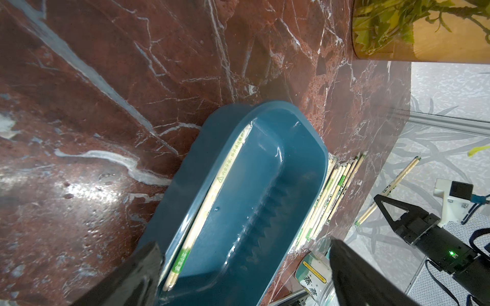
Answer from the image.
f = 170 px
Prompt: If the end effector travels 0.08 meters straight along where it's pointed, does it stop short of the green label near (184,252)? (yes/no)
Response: no

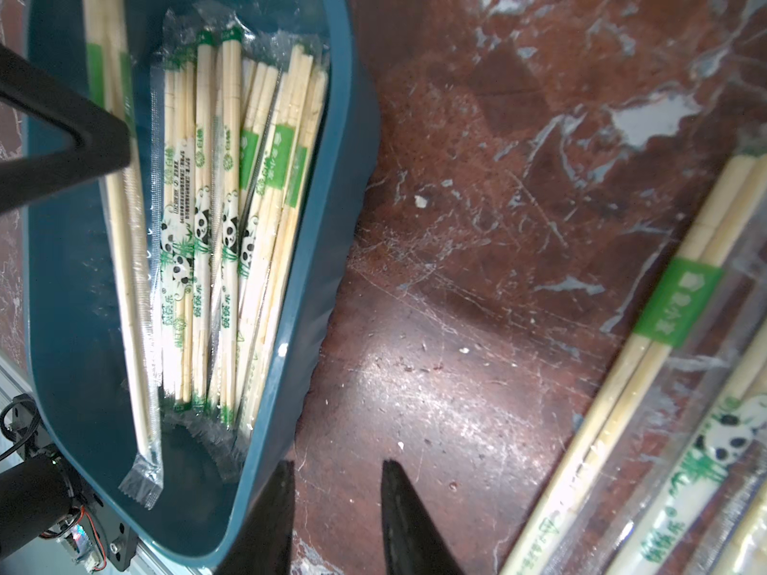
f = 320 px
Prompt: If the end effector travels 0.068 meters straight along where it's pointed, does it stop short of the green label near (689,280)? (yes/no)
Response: no

